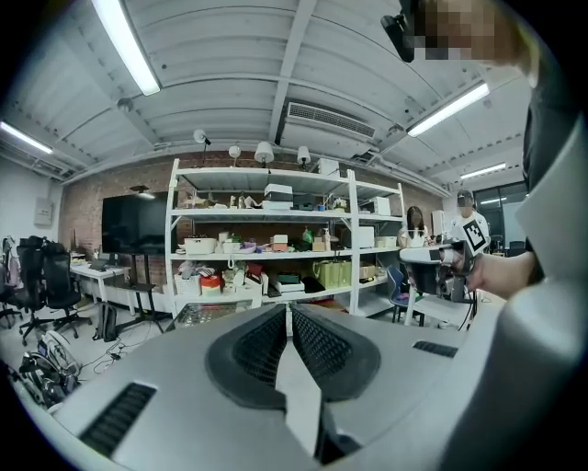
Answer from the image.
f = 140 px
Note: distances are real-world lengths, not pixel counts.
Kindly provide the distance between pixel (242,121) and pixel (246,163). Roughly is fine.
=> 65 centimetres
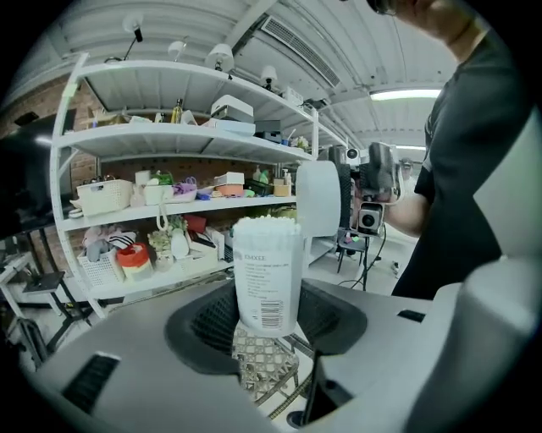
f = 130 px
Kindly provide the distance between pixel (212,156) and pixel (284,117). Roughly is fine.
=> 83 centimetres
